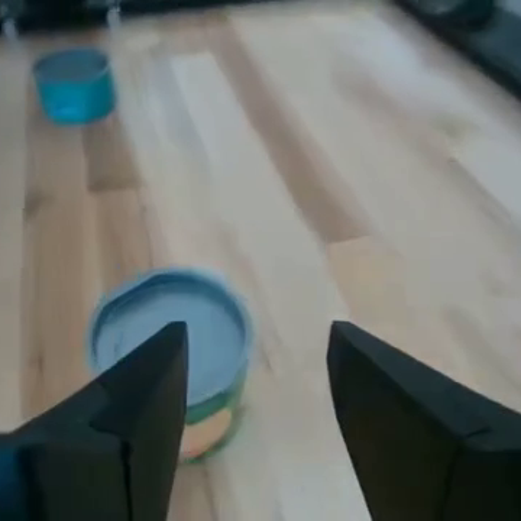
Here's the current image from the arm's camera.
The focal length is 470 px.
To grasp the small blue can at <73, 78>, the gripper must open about 5.9 cm.
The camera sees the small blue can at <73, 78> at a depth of 37.1 cm.
